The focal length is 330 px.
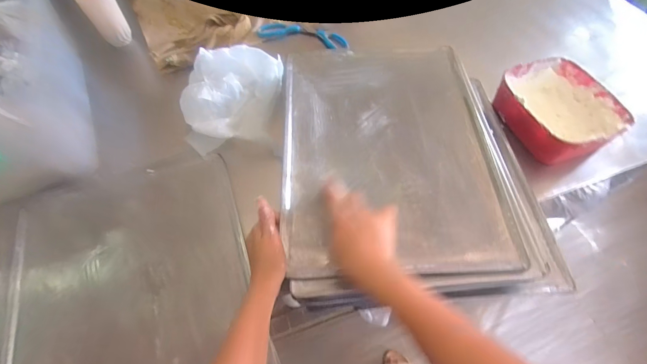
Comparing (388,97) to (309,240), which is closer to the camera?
(309,240)

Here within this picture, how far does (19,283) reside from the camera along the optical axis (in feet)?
1.581

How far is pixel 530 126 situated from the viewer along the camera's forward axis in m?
0.588

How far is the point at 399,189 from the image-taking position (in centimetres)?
50.0

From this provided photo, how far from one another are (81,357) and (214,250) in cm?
21.6

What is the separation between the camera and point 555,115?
62.6 centimetres

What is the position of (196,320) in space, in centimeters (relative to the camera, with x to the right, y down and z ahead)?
(-17.7, 19.4, 46.1)

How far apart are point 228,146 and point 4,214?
366 millimetres

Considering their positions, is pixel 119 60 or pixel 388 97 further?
pixel 119 60

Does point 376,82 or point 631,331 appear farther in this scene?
point 631,331

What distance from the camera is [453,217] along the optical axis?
18.66 inches

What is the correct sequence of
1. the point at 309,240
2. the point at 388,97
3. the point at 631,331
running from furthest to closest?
the point at 631,331 → the point at 388,97 → the point at 309,240

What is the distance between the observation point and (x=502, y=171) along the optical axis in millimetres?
511

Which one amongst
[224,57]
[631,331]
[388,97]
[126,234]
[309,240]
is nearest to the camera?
[309,240]

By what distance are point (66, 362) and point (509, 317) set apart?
1353 millimetres

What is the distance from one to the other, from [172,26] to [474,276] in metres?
0.867

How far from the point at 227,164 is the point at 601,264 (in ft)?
5.175

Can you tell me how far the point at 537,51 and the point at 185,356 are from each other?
3.015 ft

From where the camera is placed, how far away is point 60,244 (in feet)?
1.700

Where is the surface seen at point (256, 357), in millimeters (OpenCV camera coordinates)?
(-70, 185, 349)

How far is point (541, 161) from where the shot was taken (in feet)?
1.972

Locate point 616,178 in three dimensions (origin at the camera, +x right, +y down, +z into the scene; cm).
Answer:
(83.6, -1.0, 94.7)

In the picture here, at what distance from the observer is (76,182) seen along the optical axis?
22.40 inches
